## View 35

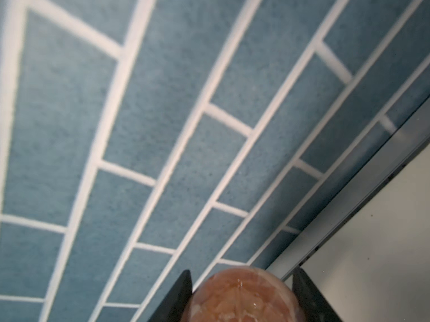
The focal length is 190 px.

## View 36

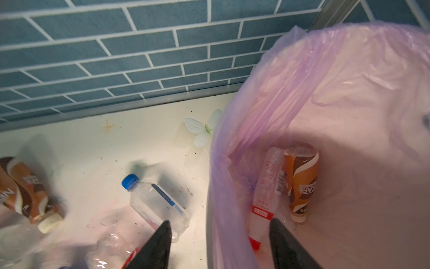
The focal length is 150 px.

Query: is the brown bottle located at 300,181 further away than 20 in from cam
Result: no
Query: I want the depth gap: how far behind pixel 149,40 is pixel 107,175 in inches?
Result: 3.2 in
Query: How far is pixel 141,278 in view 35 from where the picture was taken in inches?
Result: 7.7 in
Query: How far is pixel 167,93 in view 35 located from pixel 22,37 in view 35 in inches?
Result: 2.4 in
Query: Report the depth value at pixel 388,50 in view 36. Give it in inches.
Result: 4.9 in
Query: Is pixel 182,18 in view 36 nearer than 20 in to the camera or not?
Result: yes
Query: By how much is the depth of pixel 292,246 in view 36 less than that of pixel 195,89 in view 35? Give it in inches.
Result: 1.8 in
